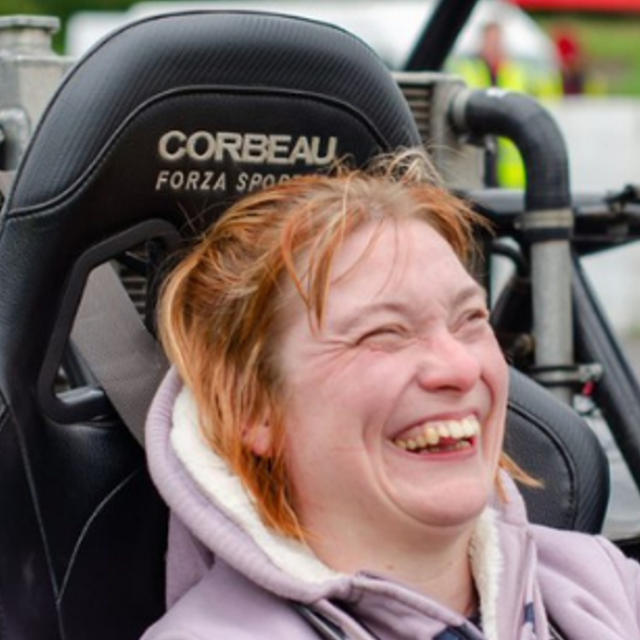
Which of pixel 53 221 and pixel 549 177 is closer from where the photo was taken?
pixel 53 221

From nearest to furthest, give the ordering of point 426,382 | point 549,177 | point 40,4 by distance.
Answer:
point 426,382
point 549,177
point 40,4

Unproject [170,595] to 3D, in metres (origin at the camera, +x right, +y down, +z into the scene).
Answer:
(-0.15, 0.28, 2.17)

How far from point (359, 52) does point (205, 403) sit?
51cm

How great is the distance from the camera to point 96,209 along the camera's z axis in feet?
7.35

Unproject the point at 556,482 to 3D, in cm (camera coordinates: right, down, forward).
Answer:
(27, 19, 249)

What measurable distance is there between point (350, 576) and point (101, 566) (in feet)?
1.10

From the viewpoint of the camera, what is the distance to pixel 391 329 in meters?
2.07

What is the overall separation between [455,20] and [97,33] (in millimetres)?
13975

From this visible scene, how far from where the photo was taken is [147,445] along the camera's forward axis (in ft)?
6.91

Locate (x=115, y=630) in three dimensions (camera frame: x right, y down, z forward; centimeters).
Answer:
(-21, 33, 225)

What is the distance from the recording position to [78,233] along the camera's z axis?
2.23 m

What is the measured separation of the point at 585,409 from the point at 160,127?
1572 millimetres

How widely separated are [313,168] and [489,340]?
393 millimetres

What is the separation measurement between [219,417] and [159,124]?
351 millimetres

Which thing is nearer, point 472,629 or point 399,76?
point 472,629

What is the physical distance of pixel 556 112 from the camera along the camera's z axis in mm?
11707

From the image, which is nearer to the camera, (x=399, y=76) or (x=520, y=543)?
(x=520, y=543)

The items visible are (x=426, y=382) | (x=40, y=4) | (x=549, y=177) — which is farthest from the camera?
(x=40, y=4)

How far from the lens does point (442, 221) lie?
7.25ft

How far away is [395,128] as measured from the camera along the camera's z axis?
2469 mm

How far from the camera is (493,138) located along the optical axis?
3.63m

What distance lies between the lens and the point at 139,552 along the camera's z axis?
230 cm
